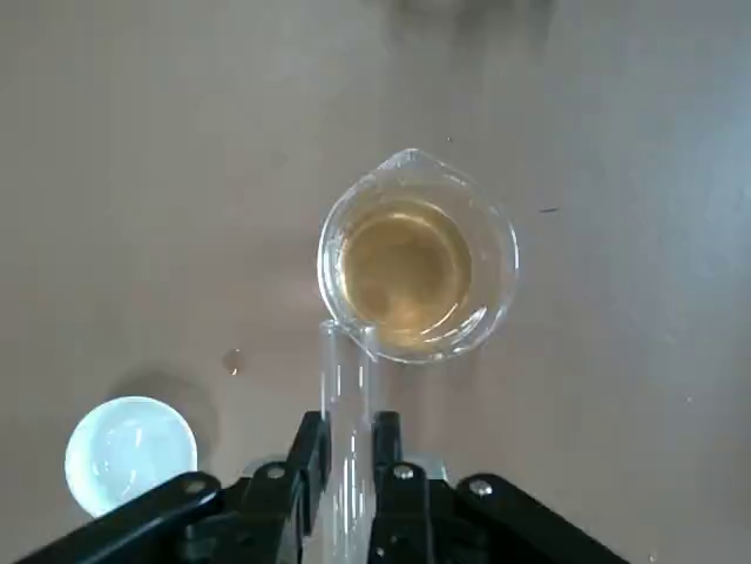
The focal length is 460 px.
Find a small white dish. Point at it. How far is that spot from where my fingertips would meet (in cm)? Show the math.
Where the fingertips would meet: at (353, 436), depth ≈ 15.6 cm
Small white dish: at (132, 443), depth ≈ 24.0 cm
Forward = object depth − fingertip depth = 24.0 − 15.6 = 8.4 cm
Right of the fingertips ≈ -12.2 cm
Down from the fingertips ≈ 3.2 cm
Straight-line distance = √(forward² + right² + down²) = √(8.4² + (-12.2)² + 3.2²) = 15.2 cm
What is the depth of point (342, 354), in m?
0.153
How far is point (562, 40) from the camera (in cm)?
28.2
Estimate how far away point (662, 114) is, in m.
0.287
